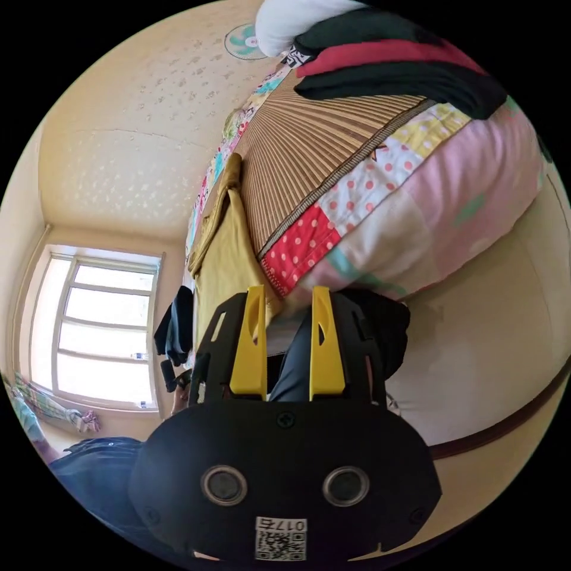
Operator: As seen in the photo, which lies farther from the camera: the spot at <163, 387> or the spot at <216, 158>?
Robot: spot at <163, 387>
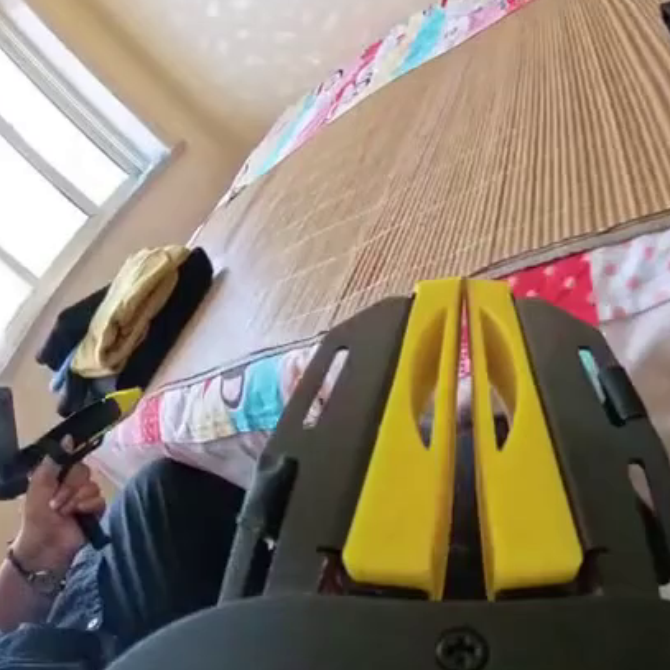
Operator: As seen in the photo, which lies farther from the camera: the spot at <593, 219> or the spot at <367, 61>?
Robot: spot at <367, 61>
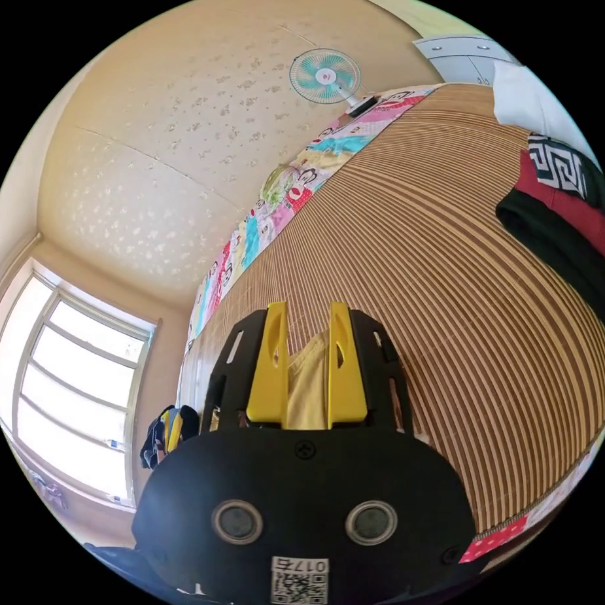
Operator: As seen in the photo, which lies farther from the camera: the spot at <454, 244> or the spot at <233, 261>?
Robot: spot at <233, 261>
